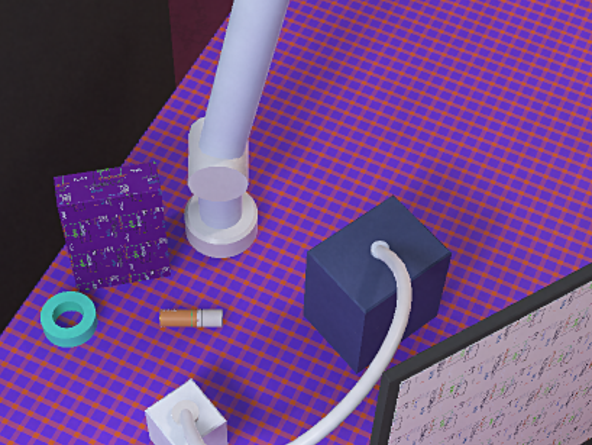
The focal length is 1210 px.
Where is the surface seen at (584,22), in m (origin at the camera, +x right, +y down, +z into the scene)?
(0.374, -0.260, 1.550)

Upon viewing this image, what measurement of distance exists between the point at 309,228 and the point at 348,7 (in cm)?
34.8

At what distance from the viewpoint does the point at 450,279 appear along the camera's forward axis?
132.3 cm

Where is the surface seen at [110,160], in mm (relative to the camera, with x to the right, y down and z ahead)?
(-343, -115, 2251)

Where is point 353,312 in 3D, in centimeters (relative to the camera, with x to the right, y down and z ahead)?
(5.6, 8.7, 117.1)

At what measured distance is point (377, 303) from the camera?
45.49 inches

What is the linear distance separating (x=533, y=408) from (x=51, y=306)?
569 mm

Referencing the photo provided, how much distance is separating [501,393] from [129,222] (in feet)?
1.660

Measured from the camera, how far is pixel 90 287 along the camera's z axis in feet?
4.269

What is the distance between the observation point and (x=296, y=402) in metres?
1.235

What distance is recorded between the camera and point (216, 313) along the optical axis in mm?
1271

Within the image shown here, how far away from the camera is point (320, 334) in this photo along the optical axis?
1.278 metres

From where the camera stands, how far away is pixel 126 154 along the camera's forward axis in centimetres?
231.1

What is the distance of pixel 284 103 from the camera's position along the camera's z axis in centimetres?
145.9

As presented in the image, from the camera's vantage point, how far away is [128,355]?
126.1cm
